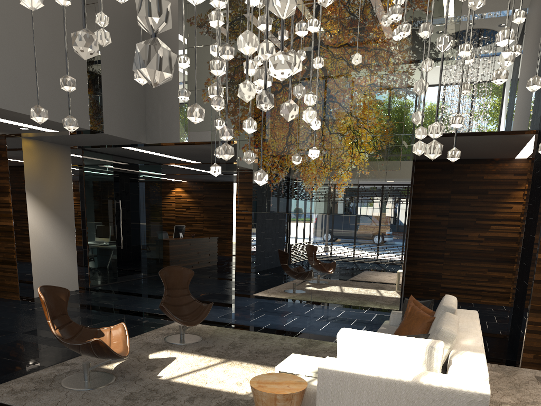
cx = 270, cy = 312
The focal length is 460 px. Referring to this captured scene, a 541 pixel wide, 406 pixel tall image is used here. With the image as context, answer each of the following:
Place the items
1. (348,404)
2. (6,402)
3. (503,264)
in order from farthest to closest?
(503,264) → (6,402) → (348,404)

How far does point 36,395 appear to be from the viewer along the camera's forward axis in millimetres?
4022

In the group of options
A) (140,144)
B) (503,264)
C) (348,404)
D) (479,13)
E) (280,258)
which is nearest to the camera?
(348,404)

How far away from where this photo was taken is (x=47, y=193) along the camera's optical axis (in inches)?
332

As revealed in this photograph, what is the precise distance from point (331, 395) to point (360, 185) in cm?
468

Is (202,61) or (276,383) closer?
(276,383)

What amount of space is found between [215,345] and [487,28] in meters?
5.37

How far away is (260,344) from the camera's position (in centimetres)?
579

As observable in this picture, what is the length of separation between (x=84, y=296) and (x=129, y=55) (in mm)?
4279

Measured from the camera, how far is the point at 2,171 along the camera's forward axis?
770 cm

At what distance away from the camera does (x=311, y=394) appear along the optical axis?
10.8ft

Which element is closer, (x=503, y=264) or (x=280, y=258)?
(x=280, y=258)

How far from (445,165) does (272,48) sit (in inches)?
361

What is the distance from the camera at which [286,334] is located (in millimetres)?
6384

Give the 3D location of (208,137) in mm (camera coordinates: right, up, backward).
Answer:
(-1033, 2931, -7642)

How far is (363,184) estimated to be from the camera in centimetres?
682

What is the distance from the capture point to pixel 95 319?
22.6ft

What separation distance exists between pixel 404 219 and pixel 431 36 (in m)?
2.41

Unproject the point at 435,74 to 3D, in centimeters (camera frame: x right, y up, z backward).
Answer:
(224, 324, -620)

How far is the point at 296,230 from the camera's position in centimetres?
736

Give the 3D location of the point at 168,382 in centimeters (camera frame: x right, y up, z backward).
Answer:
(-99, -68, -443)

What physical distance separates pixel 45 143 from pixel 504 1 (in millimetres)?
7533

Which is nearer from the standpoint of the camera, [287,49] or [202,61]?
[287,49]
